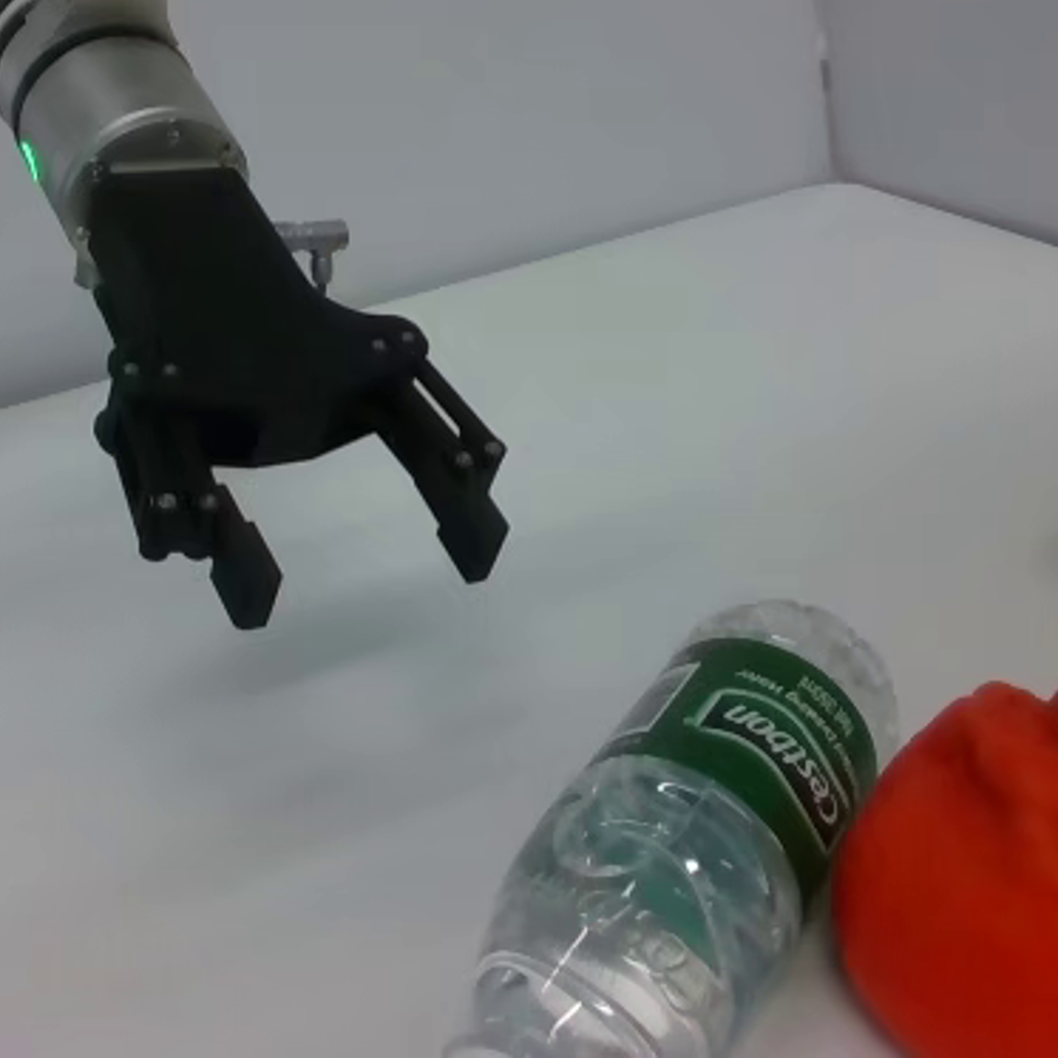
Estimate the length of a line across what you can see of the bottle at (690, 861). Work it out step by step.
Physical size ≈ 5.7 cm
Endpoints: (562, 797), (800, 916)
Size in pixels = sqrt((800 - 562)^2 + (916 - 797)^2) = 266 px
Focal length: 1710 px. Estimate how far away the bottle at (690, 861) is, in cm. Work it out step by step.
Distance = focal length * physical size / size in pixels = 1710 * 5.7 / 266 = 36.6 cm
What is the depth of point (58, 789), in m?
0.543
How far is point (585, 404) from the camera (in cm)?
76.4
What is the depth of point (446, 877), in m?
0.464
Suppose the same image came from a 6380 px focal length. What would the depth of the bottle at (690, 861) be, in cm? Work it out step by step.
Distance = focal length * physical size / size in pixels = 6380 * 5.7 / 266 = 136.7 cm
